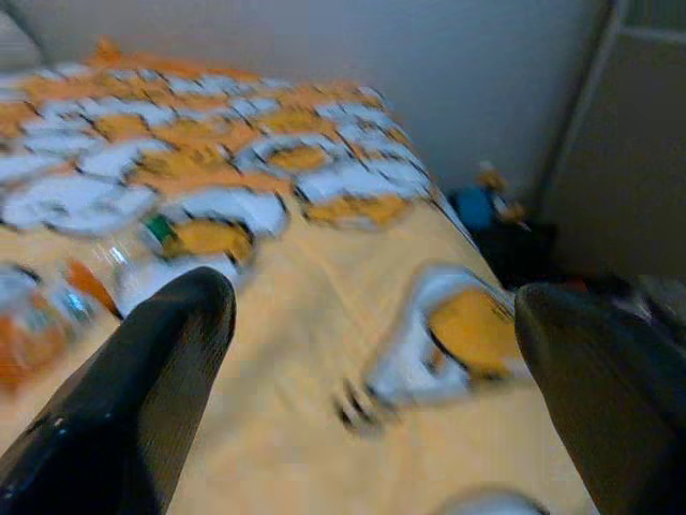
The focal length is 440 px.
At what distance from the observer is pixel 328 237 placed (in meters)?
0.462

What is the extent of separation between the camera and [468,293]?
0.405 m

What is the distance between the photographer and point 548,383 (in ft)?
0.297

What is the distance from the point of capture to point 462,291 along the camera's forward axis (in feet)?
1.332

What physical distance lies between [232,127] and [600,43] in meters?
1.000

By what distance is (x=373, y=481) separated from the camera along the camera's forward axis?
0.860ft

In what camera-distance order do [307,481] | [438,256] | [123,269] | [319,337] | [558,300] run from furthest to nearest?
[438,256] → [123,269] → [319,337] → [307,481] → [558,300]

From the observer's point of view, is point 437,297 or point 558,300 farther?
point 437,297

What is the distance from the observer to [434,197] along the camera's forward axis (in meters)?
0.598

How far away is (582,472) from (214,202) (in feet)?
1.595

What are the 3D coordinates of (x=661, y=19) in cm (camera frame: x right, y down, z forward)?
(69.9, -51.5, 94.7)

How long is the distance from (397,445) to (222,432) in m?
0.112

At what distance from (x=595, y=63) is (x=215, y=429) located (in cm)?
131.6

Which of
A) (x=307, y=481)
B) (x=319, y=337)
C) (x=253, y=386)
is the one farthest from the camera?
(x=319, y=337)

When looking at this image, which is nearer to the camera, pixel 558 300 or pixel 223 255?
pixel 558 300

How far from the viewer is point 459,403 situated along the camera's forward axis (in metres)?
0.305

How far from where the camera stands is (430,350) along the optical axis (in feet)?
1.126

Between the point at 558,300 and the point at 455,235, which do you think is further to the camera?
the point at 455,235

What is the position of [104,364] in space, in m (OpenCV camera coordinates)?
(-0.034, 0.016, 0.062)

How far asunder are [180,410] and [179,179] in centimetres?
55.1

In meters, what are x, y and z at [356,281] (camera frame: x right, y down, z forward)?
(0.013, 0.025, 0.401)

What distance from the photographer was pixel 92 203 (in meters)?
0.506

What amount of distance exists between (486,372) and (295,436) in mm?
151
